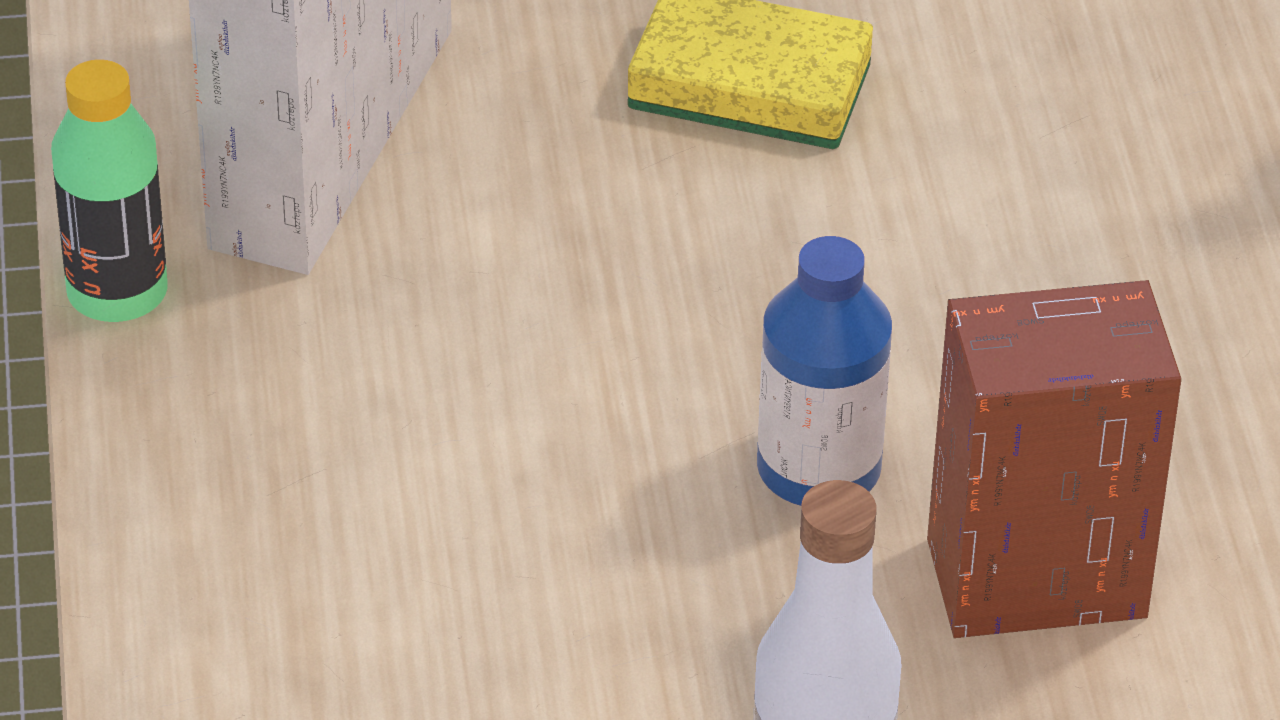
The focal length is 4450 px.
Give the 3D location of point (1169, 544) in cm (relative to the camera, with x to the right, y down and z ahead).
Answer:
(24.7, 8.6, 207.7)

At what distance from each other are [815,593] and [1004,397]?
178 millimetres

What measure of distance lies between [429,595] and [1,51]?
1675 millimetres

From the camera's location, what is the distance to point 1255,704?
2008 mm

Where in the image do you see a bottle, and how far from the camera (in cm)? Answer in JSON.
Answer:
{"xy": [823, 375], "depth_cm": 202.8}

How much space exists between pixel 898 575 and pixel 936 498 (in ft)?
0.145

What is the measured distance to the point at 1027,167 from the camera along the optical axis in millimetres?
2261

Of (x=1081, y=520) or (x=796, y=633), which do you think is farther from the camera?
(x=1081, y=520)

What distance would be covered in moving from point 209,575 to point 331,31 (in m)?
0.275

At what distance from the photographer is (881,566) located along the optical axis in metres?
2.065

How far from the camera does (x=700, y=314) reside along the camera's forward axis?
7.159ft

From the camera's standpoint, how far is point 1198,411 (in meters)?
2.139

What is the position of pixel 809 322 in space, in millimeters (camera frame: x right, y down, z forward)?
(77, -17, 2022)

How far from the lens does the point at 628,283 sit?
2.197 m

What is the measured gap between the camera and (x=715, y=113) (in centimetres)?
227.3

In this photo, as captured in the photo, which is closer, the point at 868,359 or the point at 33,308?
the point at 868,359

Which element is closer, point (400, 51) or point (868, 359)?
point (868, 359)

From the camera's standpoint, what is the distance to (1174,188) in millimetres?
2251
